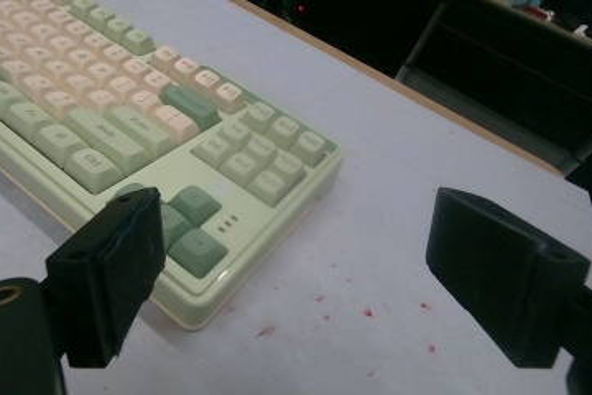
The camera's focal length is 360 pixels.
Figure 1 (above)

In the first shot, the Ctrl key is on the left.
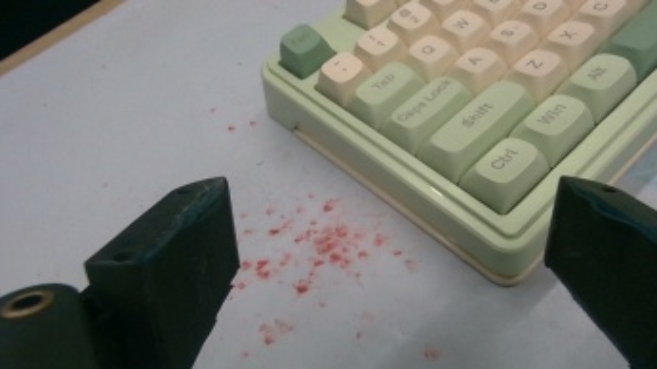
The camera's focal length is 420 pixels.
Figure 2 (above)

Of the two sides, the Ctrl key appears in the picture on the right.
